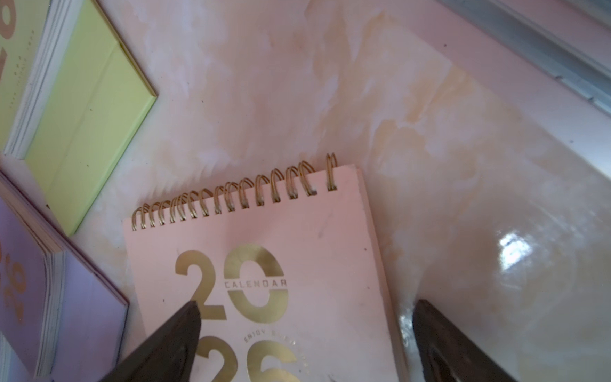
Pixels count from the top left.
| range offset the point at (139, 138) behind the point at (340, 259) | 5.1 cm |
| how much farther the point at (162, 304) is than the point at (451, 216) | 5.3 cm |
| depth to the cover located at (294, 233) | 10.0 cm |
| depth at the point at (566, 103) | 7.2 cm |
